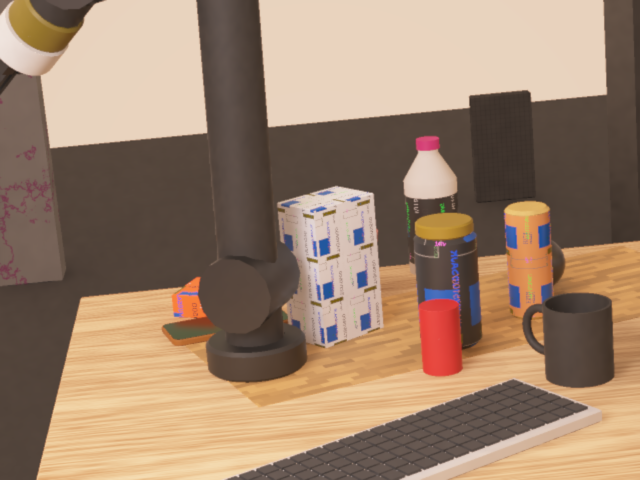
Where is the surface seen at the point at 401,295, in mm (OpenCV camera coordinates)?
(104, 71, 2016)

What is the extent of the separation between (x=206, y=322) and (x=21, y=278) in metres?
2.680

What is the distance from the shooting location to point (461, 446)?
1.499 m

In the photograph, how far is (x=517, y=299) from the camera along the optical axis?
187.8cm

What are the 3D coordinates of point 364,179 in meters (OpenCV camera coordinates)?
(0.153, -0.208, 5.446)

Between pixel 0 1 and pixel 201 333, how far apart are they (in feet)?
8.652

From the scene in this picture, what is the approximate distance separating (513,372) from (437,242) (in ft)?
0.551

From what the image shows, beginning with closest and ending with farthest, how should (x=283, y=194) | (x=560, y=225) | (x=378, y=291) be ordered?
(x=378, y=291)
(x=560, y=225)
(x=283, y=194)

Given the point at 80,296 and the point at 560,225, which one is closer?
the point at 80,296

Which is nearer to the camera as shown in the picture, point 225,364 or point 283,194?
point 225,364

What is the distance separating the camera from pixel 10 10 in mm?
1723

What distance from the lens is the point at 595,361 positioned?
1654 millimetres

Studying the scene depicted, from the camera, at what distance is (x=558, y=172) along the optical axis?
5309 mm

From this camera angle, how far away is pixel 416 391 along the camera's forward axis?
5.543 feet

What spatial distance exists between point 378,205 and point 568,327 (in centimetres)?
344.4

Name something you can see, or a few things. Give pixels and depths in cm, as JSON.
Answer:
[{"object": "cylinder", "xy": [440, 337], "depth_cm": 171.2}, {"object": "keyboard", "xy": [440, 438], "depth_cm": 151.8}]

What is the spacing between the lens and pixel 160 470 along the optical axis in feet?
5.061

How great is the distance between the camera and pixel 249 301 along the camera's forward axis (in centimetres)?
173.3
